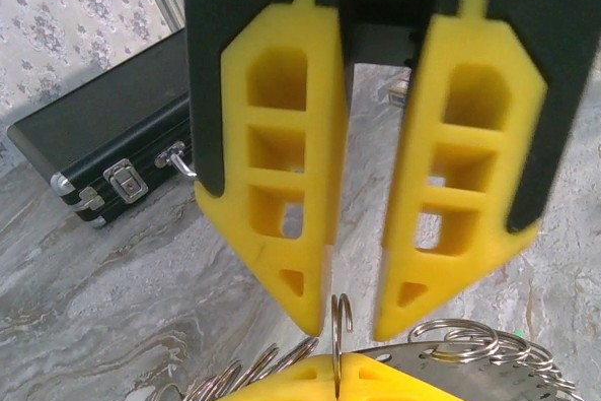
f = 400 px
measured fingertip distance to the black case located at (95, 141) (centimeters): 37.9
